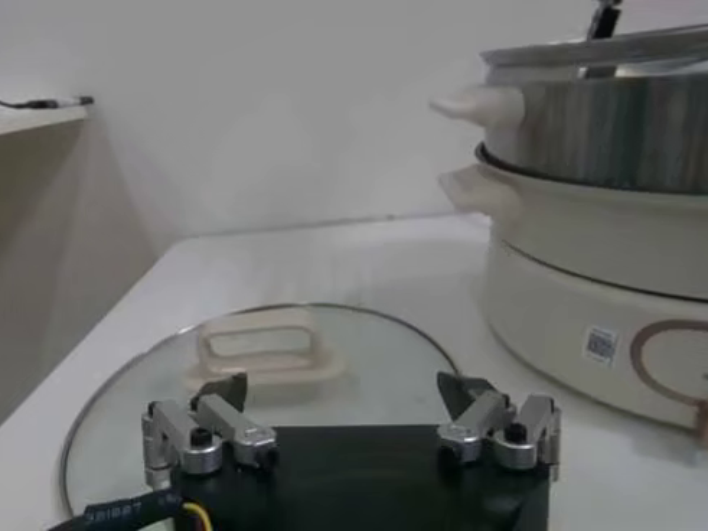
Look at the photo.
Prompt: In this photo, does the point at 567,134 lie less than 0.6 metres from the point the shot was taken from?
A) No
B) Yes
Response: B

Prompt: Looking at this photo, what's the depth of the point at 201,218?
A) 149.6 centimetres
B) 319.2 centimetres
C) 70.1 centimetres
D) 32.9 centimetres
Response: C

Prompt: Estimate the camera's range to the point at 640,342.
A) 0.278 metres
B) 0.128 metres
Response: A

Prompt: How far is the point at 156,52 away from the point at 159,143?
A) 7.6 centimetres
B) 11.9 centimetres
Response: B

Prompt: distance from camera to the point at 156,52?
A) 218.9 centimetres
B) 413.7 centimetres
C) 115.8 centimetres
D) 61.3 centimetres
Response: D

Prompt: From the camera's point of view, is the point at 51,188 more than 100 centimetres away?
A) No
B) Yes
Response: A

